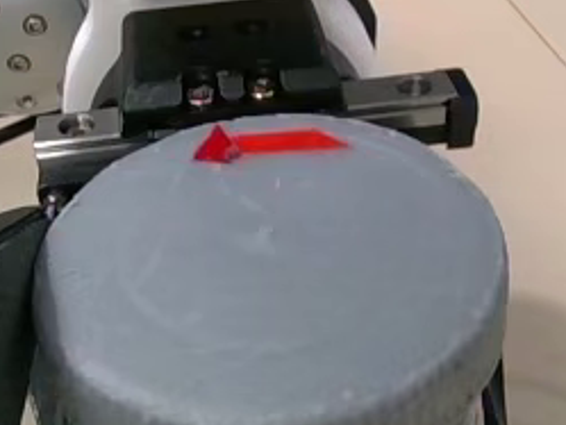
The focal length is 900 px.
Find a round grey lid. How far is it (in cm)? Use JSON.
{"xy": [269, 319], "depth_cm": 8.2}
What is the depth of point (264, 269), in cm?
8.7
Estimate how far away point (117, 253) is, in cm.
9.0
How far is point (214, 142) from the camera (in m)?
0.10
